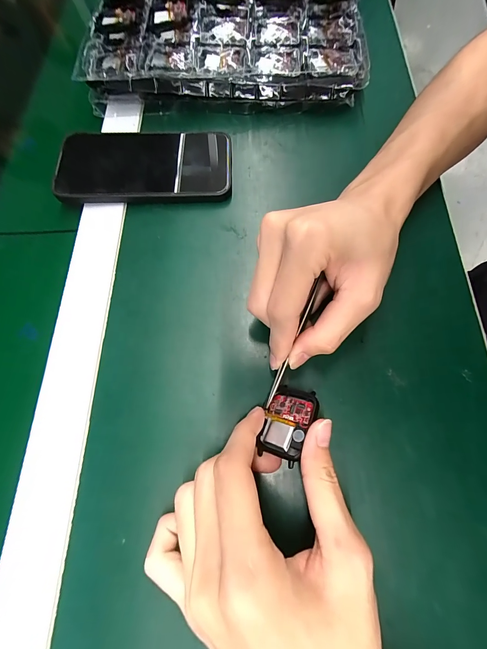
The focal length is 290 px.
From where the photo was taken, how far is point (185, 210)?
0.266m

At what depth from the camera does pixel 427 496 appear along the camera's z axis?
7.44 inches

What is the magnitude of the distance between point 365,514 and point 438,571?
0.160ft

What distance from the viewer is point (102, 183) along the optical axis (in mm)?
259

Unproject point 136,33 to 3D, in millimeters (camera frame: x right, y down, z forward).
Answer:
(-109, -300, 280)

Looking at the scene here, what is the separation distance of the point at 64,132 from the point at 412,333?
1487mm

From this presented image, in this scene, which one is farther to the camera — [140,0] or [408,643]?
[140,0]

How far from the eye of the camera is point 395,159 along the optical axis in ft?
0.678

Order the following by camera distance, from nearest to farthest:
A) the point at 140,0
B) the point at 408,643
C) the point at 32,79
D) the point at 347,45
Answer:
the point at 408,643 → the point at 347,45 → the point at 140,0 → the point at 32,79

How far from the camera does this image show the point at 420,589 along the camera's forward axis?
0.583 ft

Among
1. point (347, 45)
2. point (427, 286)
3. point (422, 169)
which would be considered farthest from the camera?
point (347, 45)

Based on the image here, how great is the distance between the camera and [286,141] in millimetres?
281

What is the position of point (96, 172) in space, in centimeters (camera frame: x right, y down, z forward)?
(-13.6, -14.2, 26.3)

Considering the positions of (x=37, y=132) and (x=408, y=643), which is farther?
(x=37, y=132)

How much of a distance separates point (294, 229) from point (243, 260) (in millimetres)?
95

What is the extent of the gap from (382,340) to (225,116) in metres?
0.279

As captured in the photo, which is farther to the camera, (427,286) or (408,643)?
(427,286)

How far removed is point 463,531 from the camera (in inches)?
7.20

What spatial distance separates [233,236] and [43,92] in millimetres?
1333

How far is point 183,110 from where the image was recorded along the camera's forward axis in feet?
0.978

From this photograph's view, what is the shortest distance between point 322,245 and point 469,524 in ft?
0.649

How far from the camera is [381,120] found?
286 millimetres

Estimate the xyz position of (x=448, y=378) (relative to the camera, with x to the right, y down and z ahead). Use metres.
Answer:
(0.152, 0.039, 0.209)
